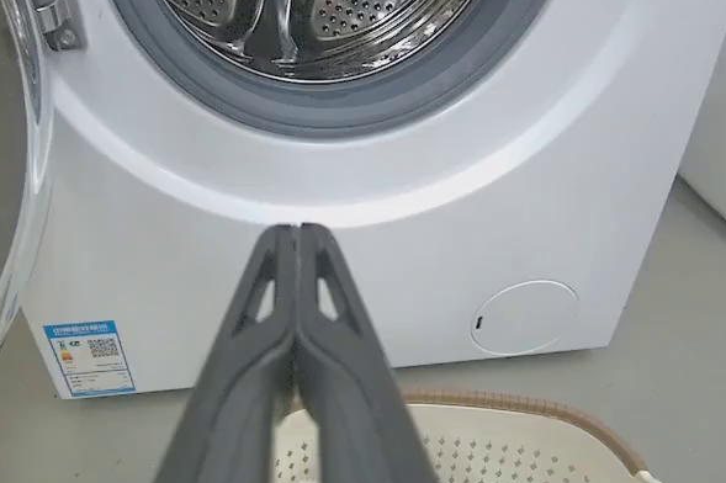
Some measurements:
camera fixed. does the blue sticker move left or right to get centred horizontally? Right.
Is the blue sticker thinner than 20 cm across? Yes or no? Yes.
